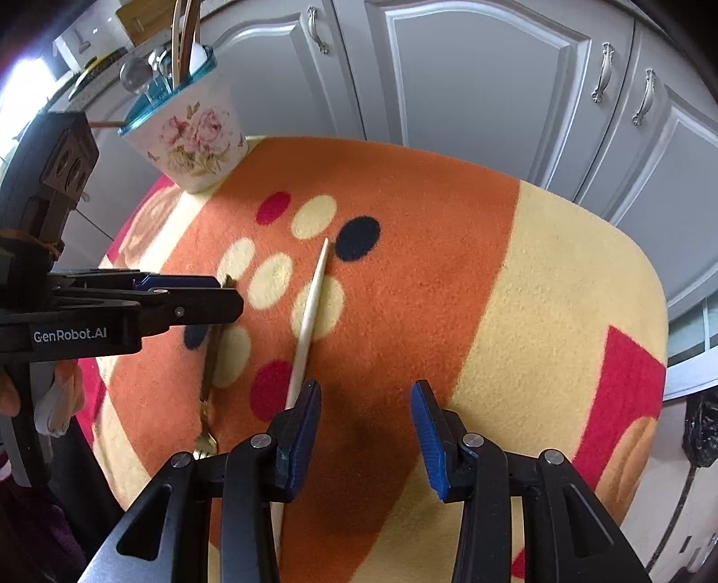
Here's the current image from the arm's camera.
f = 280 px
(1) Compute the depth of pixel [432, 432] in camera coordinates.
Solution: 3.3 in
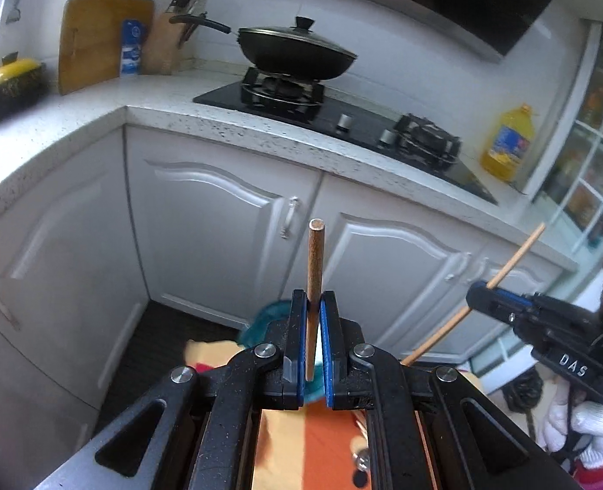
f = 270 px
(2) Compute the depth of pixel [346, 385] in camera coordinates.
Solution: 2.8 in
